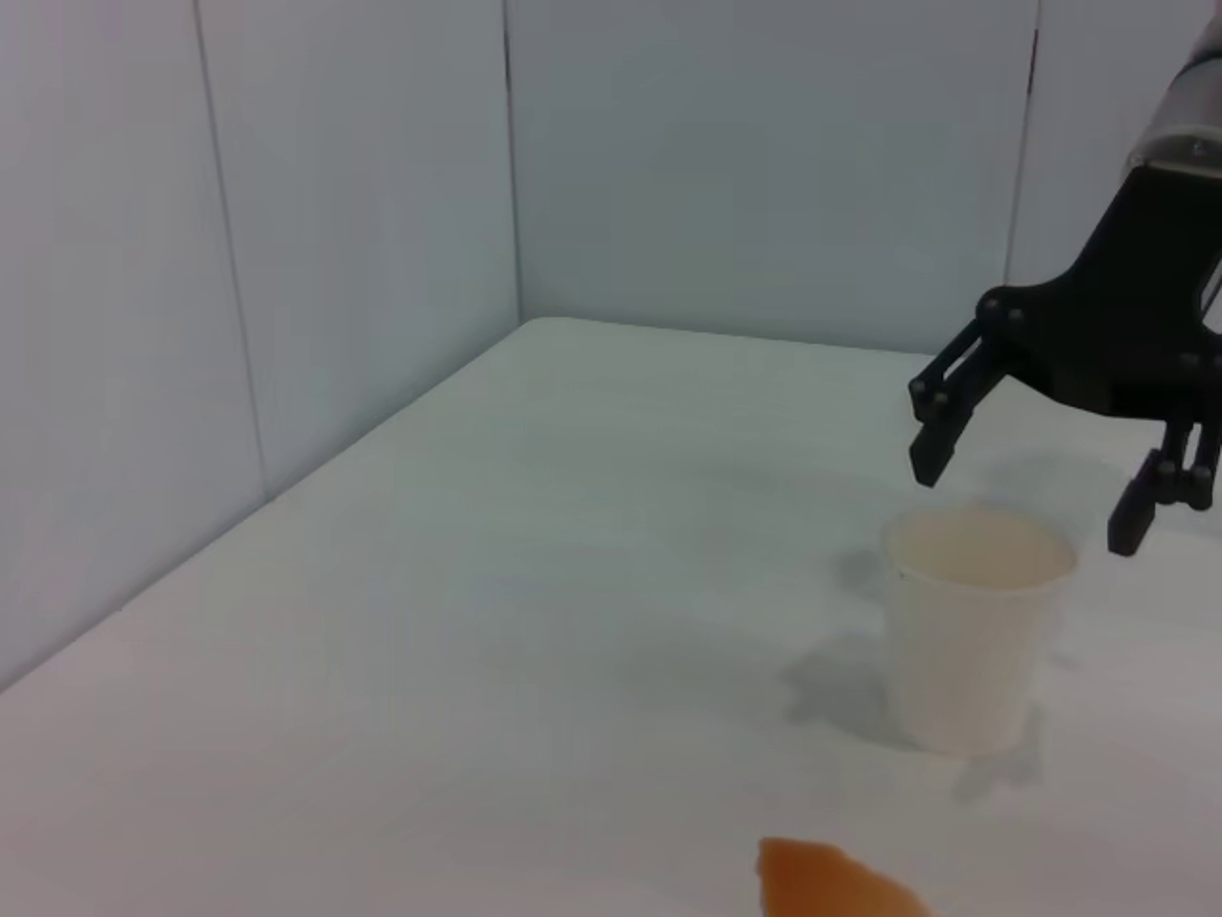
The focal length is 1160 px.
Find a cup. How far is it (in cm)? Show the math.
Position in the image: (974, 623)
Edges: (931, 749), (992, 506)
Apparent size = √((992 − 931)² + (749 − 506)²) = 251 px
Actual size ≈ 10.0 cm
Distance = focal length × actual size ÷ apparent size = 1160 × 10.0 ÷ 251 = 46.2 cm
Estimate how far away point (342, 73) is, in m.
0.665
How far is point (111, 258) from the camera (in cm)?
51.8
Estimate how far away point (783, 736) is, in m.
0.468
